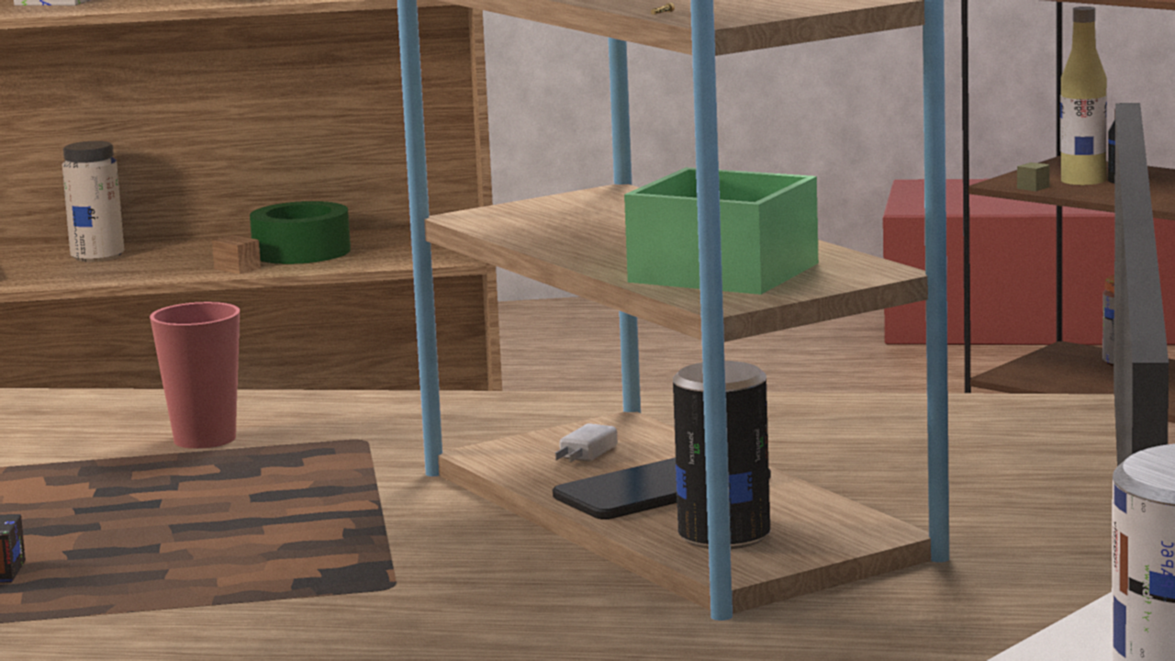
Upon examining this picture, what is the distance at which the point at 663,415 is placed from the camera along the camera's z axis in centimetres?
241.1

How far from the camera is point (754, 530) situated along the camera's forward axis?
2.03 metres

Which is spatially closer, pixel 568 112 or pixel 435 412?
pixel 435 412

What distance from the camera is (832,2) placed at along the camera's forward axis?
1941 mm

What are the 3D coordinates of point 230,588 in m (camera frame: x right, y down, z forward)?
(-0.253, 0.183, 2.042)

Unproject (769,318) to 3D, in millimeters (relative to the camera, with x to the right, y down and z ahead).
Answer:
(121, -8, 1919)

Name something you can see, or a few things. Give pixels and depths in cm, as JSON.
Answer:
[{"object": "can", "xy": [740, 454], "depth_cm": 200.8}, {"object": "bin", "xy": [747, 229], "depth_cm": 194.5}]

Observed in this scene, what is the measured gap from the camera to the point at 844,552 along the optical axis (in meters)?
2.01

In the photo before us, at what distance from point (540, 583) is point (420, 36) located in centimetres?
143.7

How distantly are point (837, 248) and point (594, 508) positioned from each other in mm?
260

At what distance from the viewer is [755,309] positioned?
6.280ft

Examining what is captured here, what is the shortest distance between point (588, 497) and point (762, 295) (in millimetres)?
259

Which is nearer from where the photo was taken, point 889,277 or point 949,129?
point 889,277

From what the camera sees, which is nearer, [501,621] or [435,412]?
[501,621]

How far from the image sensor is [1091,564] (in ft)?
6.62

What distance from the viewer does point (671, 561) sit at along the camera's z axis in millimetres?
2009

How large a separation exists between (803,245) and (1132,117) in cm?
42.6

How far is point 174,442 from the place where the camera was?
2390 mm
